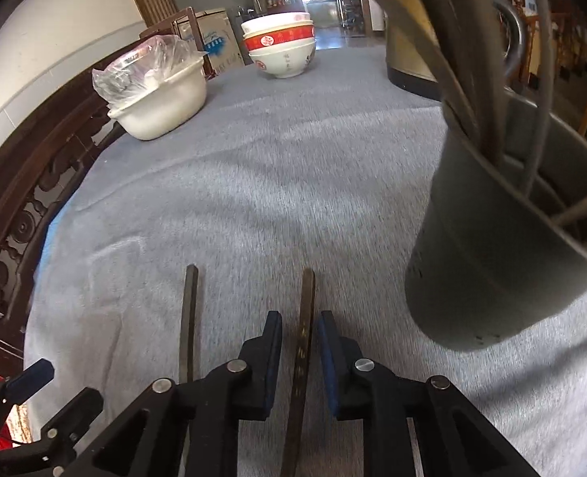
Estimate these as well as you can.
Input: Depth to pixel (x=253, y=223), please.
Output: ~174 mm
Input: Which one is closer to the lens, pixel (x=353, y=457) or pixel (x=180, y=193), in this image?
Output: pixel (x=353, y=457)
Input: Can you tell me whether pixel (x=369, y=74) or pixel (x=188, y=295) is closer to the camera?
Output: pixel (x=188, y=295)
